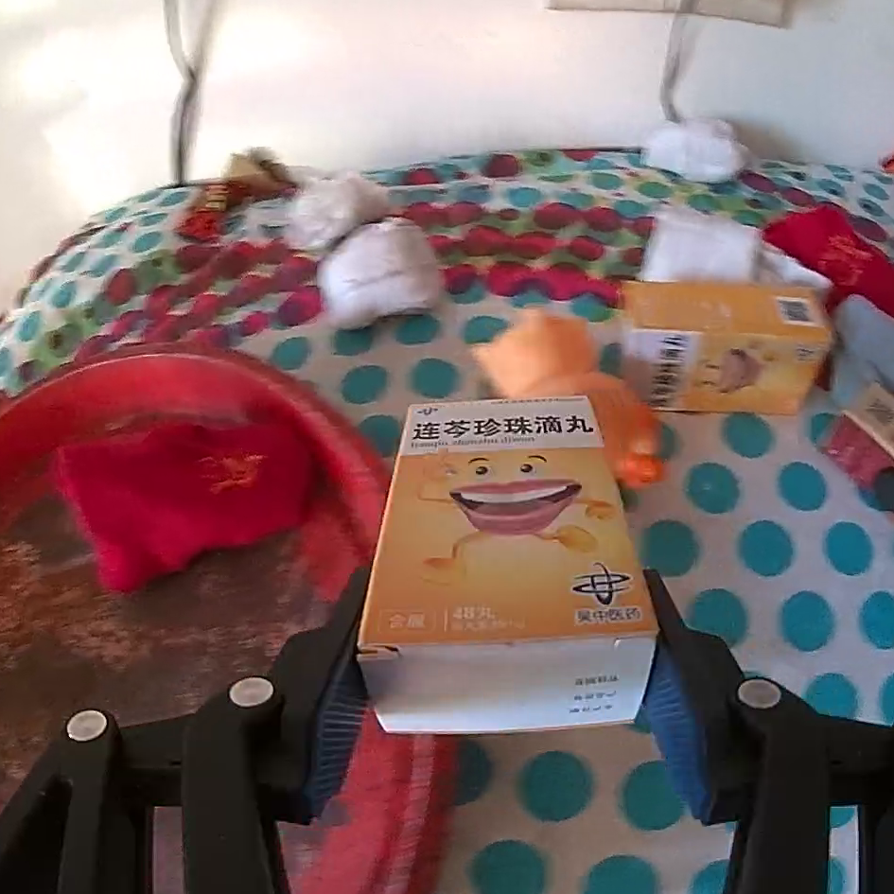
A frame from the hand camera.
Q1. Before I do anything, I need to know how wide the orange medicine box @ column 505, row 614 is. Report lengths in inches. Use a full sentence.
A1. In reality, the orange medicine box @ column 505, row 614 is 1.9 inches wide.

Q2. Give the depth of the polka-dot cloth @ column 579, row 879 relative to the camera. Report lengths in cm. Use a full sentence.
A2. The polka-dot cloth @ column 579, row 879 appears at a camera distance of 14.2 centimeters.

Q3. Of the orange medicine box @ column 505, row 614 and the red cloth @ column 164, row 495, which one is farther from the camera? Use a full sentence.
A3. Checking the red cloth @ column 164, row 495 against the orange medicine box @ column 505, row 614, the farther from the camera turns out to be the red cloth.

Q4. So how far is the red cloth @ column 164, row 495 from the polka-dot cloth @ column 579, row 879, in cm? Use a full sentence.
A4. Going straight from the red cloth @ column 164, row 495 to the polka-dot cloth @ column 579, row 879 covers 19.7 centimeters.

